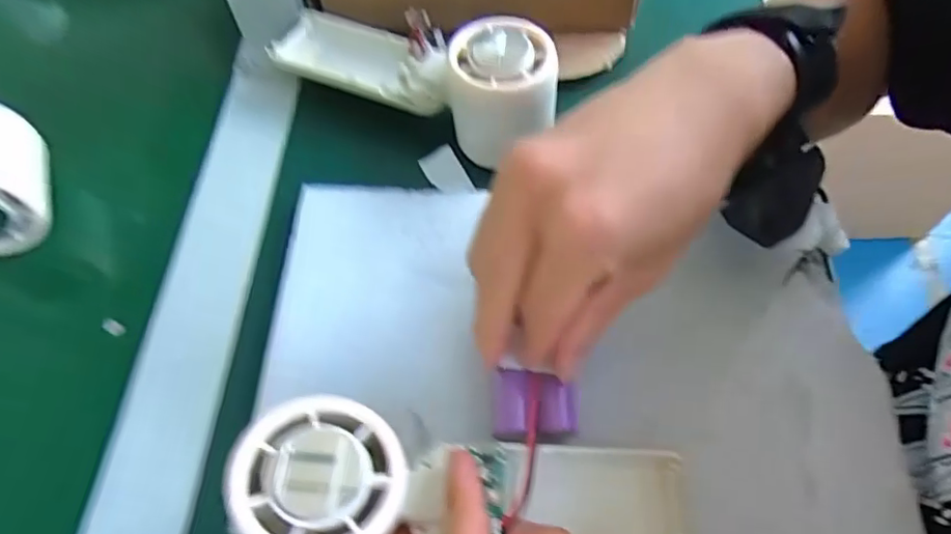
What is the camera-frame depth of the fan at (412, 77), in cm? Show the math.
Edge pixels: (305, 10), (543, 130)
Actual span across the line of sight ≈ 14.7 cm
Apparent span = √((543 − 305)² + (130 − 10)²) = 267 px
Focal length ≈ 590 px
Distance from the camera = focal length × actual span ÷ apparent span = 590 × 14.7 ÷ 267 = 32.5 cm
